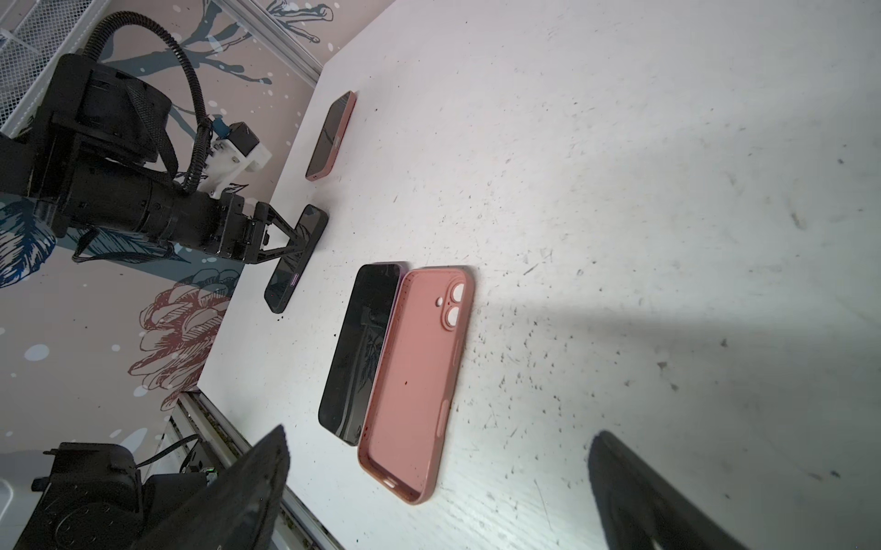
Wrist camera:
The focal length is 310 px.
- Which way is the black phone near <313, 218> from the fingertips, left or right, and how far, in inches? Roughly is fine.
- 7 inches left
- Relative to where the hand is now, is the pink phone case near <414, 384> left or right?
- left
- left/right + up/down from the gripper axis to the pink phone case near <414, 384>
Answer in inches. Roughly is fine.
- 1 inch left, then 4 inches down
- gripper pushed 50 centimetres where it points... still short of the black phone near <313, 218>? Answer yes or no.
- no
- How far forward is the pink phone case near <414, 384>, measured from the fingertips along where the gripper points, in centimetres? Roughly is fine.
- about 11 centimetres
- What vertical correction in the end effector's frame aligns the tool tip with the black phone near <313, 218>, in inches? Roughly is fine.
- 2 inches down
